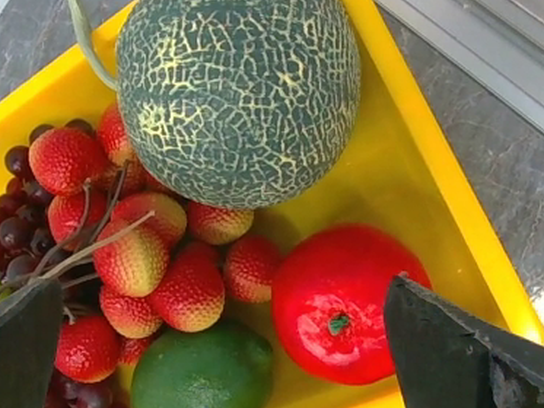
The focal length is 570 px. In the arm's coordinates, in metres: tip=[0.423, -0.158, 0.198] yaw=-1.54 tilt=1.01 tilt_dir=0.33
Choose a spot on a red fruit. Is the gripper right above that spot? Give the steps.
Red fruit: at (330, 284)
Spot straight below the gripper: (331, 278)
Offset right in the image: about 0.000 m
Offset up in the image: about -0.002 m
Image right, in the arm's axes = (cos(yaw), sin(yaw)) = (cos(-1.54), sin(-1.54)) = (0.031, -1.000)
Image up, in the arm's axes = (-sin(yaw), cos(yaw)) = (1.000, 0.031)
Move = offset right * image right + offset up * image up = 0.000 * (0.031, -1.000) + (-0.002) * (1.000, 0.031) = (-0.002, 0.000) m
Goal = tip + move = (0.423, -0.158) + (-0.002, 0.000) = (0.421, -0.158) m
Length of the move = sqrt((-0.002)^2 + 0.000^2) = 0.002 m
Lined up (within 0.02 m)? 0.002 < 0.02, so yes
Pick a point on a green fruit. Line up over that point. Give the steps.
Green fruit: at (200, 383)
Spot straight below the gripper: (331, 278)
Offset right in the image: about -0.071 m
Offset up in the image: about -0.053 m
Image right, in the arm's axes = (cos(yaw), sin(yaw)) = (cos(-1.54), sin(-1.54)) = (0.031, -1.000)
Image up, in the arm's axes = (-sin(yaw), cos(yaw)) = (1.000, 0.031)
Move = offset right * image right + offset up * image up = -0.071 * (0.031, -1.000) + (-0.053) * (1.000, 0.031) = (-0.055, 0.069) m
Goal = tip + move = (0.423, -0.158) + (-0.055, 0.069) = (0.368, -0.089) m
Length of the move = sqrt((-0.055)^2 + 0.069^2) = 0.088 m
Lined up before the move (within 0.02 m)? 0.088 >= 0.02, so no
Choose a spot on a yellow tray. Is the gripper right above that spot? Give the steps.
Yellow tray: at (398, 179)
Spot straight below the gripper: (331, 278)
Offset right in the image: about 0.021 m
Offset up in the image: about 0.050 m
Image right, in the arm's axes = (cos(yaw), sin(yaw)) = (cos(-1.54), sin(-1.54)) = (0.031, -1.000)
Image up, in the arm's axes = (-sin(yaw), cos(yaw)) = (1.000, 0.031)
Move = offset right * image right + offset up * image up = 0.021 * (0.031, -1.000) + 0.050 * (1.000, 0.031) = (0.051, -0.019) m
Goal = tip + move = (0.423, -0.158) + (0.051, -0.019) = (0.474, -0.177) m
Length of the move = sqrt(0.051^2 + (-0.019)^2) = 0.054 m
Lined up (within 0.02 m)? 0.054 >= 0.02, so no
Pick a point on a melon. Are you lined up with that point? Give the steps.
Melon: at (236, 85)
Spot straight below the gripper: (331, 278)
Offset right in the image: about -0.023 m
Offset up in the image: about 0.076 m
Image right, in the arm's axes = (cos(yaw), sin(yaw)) = (cos(-1.54), sin(-1.54)) = (0.031, -1.000)
Image up, in the arm's axes = (-sin(yaw), cos(yaw)) = (1.000, 0.031)
Move = offset right * image right + offset up * image up = -0.023 * (0.031, -1.000) + 0.076 * (1.000, 0.031) = (0.075, 0.025) m
Goal = tip + move = (0.423, -0.158) + (0.075, 0.025) = (0.498, -0.133) m
Length of the move = sqrt(0.075^2 + 0.025^2) = 0.079 m
Lined up (within 0.02 m)? 0.079 >= 0.02, so no
